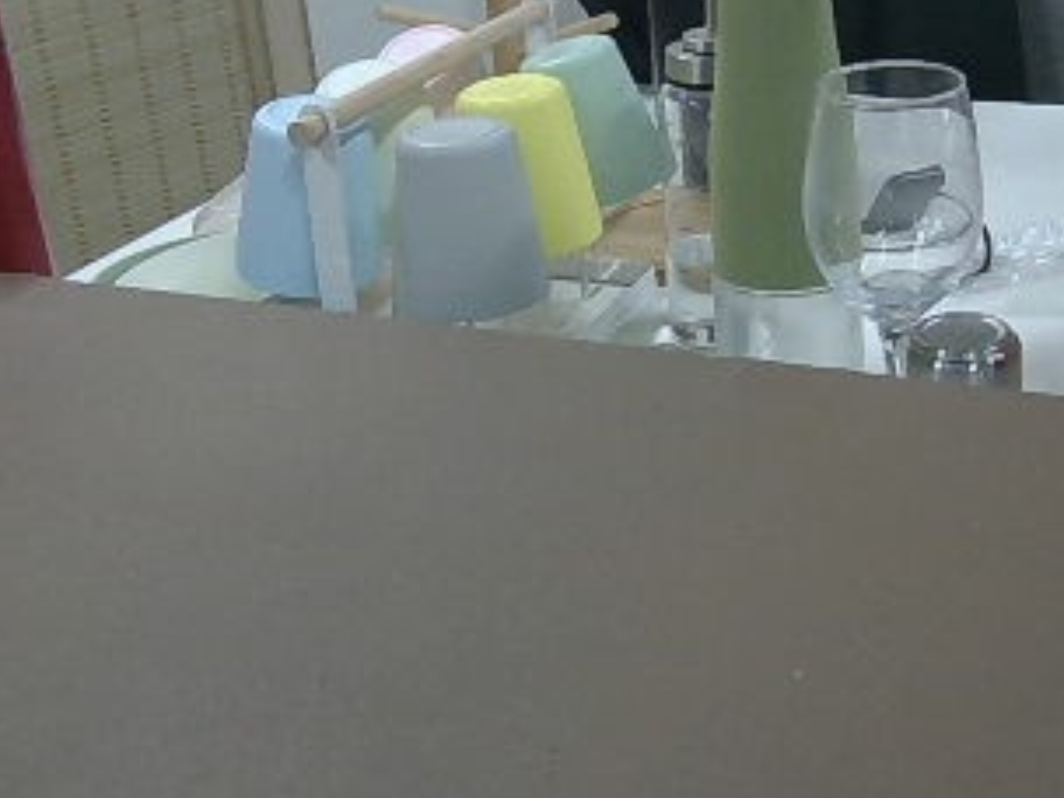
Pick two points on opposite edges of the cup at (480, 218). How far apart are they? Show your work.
Physical span ≈ 6.4 cm
Opposite edges: (393, 218), (533, 218)
Span in pixels = 533 - 393 = 140 px
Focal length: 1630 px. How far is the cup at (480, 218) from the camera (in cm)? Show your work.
Depth = focal length · physical span / span in pixels = 1630 · 6.4 / 140 = 74.5 cm
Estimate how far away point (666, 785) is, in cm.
41.4
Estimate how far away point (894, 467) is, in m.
0.555
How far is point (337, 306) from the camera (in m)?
0.780
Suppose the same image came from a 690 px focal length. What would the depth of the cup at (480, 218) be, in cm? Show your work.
Depth = focal length · physical span / span in pixels = 690 · 6.4 / 140 = 31.5 cm
